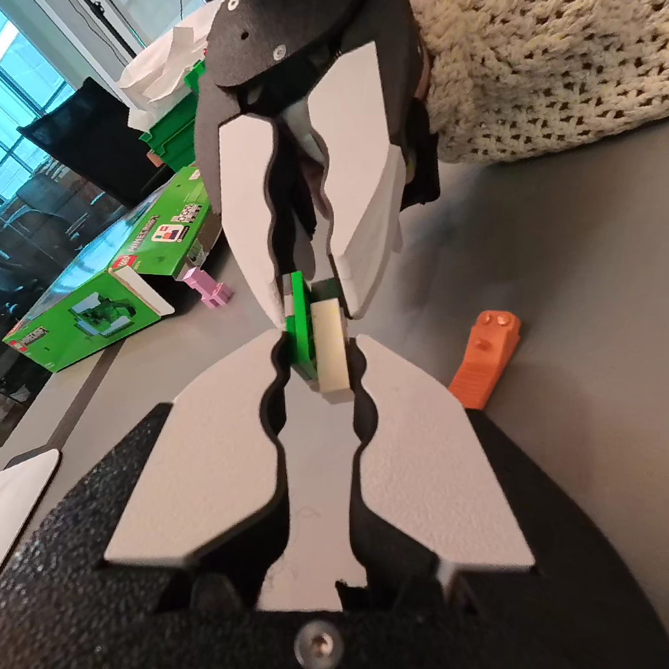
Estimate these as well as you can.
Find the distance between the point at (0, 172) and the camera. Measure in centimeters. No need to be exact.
448 centimeters
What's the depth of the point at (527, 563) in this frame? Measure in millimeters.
62 millimeters
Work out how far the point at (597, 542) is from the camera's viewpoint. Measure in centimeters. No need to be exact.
7 centimeters
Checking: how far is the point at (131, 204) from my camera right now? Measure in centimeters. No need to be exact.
127 centimeters
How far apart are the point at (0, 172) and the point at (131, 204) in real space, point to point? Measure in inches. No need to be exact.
185 inches
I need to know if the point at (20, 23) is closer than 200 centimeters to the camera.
no
